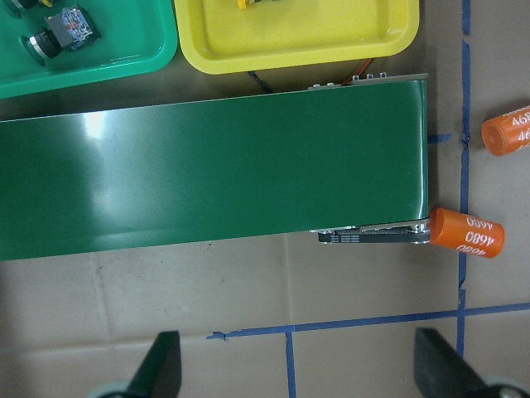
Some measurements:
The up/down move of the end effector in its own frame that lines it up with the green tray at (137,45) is 8.2 in up.
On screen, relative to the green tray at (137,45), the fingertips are lower.
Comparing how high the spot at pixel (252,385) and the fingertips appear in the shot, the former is lower.
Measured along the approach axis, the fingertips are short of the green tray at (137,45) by 12.0 in.
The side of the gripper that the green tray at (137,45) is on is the left.
